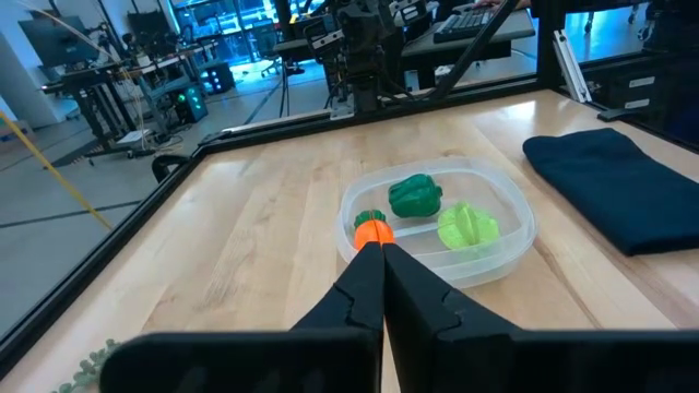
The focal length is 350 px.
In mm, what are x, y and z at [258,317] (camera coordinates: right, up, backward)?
(-86, -107, -322)

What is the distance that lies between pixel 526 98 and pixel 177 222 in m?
0.654

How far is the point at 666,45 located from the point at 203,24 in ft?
15.045

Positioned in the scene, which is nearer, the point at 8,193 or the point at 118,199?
the point at 118,199

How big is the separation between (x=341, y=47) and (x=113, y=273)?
44.9 cm

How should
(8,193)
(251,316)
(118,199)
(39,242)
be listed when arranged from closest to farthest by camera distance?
(251,316) < (39,242) < (118,199) < (8,193)

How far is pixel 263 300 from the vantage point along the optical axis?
0.339 m

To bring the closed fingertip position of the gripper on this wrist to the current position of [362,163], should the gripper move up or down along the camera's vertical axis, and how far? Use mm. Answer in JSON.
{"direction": "up", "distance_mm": 78}

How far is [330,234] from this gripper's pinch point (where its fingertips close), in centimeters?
30.8

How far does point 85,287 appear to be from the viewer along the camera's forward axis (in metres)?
0.418

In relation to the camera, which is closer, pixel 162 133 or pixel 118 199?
pixel 118 199

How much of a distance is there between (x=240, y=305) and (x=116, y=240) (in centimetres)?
26.5

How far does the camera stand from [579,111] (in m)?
0.573

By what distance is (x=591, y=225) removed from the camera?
1.099 ft

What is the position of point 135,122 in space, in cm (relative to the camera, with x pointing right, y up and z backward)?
(-231.3, 82.4, -374.9)

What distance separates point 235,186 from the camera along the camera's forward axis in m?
0.593

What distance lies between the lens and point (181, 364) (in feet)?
0.119

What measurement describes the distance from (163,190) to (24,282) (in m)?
1.985

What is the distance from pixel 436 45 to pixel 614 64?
0.447 meters

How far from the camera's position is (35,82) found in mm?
3881

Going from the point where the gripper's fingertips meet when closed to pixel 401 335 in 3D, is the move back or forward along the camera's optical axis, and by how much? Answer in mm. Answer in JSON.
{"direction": "back", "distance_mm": 28}

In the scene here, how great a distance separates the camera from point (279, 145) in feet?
2.394

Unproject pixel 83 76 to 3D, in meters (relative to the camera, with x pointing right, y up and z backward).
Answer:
(-2.590, 1.185, -3.369)

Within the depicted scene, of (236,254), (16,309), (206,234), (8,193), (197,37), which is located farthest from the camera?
(197,37)

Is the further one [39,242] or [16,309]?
[39,242]

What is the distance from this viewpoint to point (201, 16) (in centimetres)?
413.8

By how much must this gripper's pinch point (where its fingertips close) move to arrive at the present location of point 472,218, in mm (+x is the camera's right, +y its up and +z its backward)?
(102, 1, -221)
